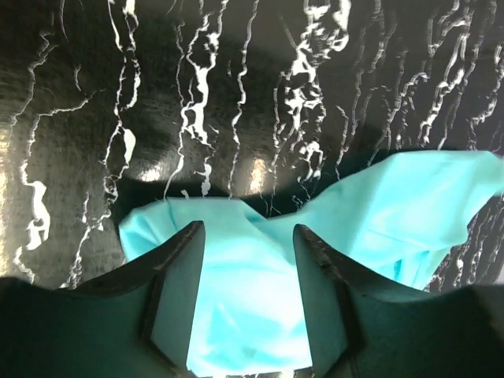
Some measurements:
From the hand's current position, the pinched teal cloth near (x=396, y=216) is to the right.
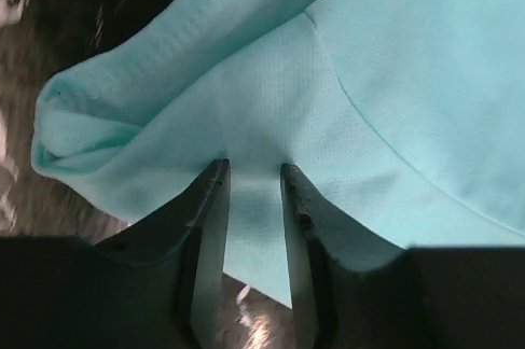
From the hand's current position, the teal fabric near (x=425, y=73) is to the right.
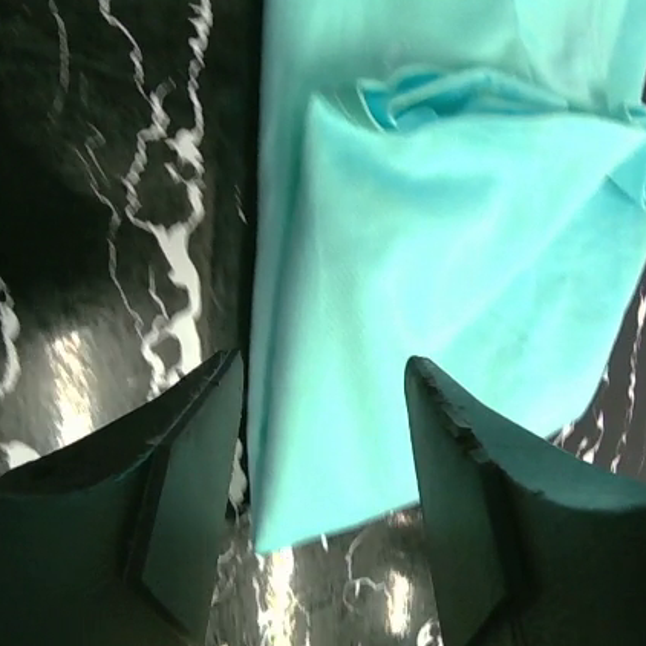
From the hand's current position, the teal cloth near (x=470, y=178) is to the right.
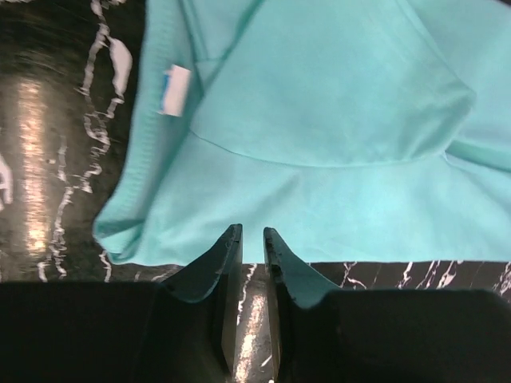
From the hand's current position, the teal cloth near (x=345, y=125) is to the right.
